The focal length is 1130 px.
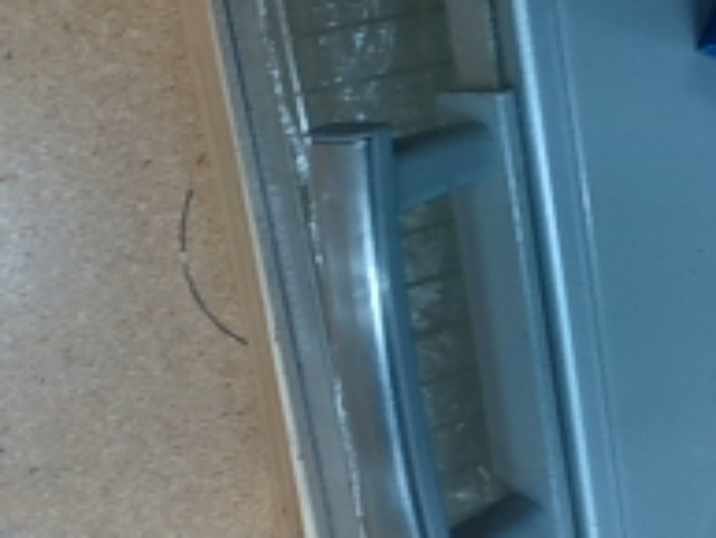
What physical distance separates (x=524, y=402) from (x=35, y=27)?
272 mm

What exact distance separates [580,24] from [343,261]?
79 mm

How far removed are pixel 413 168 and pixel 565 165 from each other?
4.1 centimetres

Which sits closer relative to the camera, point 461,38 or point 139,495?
point 461,38

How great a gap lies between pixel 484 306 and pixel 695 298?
5.5 centimetres

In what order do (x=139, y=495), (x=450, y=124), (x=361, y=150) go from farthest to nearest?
(x=139, y=495)
(x=450, y=124)
(x=361, y=150)

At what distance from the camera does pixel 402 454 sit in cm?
26.1

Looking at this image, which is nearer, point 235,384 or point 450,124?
point 450,124

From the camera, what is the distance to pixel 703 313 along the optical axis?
291mm

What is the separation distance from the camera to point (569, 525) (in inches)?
11.68

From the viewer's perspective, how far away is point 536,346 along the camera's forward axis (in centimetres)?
28.2

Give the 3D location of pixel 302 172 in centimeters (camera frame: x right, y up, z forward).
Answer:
(-2.0, 3.4, 40.1)

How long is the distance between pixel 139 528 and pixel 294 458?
0.098 metres

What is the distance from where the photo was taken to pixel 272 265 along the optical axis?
16.65 inches

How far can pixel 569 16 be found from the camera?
0.853 ft

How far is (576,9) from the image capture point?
26.0cm

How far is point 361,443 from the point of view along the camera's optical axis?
0.267 meters

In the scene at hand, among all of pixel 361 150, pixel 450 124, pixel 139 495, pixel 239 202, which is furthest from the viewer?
pixel 139 495

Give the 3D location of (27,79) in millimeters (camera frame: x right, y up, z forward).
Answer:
(-132, 76, 463)

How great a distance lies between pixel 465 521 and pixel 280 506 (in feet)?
0.793

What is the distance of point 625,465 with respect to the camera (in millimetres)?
295

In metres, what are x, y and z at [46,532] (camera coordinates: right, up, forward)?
(-0.134, -0.113, 0.508)

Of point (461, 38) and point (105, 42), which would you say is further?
point (105, 42)
